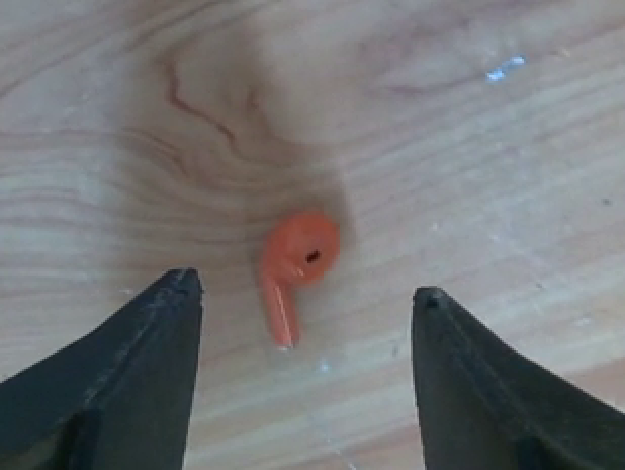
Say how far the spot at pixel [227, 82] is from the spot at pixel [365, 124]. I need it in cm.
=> 3.1 centimeters
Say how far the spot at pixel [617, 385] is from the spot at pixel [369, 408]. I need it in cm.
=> 6.3 centimeters
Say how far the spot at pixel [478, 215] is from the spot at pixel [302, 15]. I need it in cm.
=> 6.0 centimeters
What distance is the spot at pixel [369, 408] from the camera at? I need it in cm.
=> 19.6 centimeters
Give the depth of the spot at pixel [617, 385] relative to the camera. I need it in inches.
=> 7.9 inches
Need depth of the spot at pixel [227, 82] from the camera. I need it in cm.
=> 16.5 centimeters
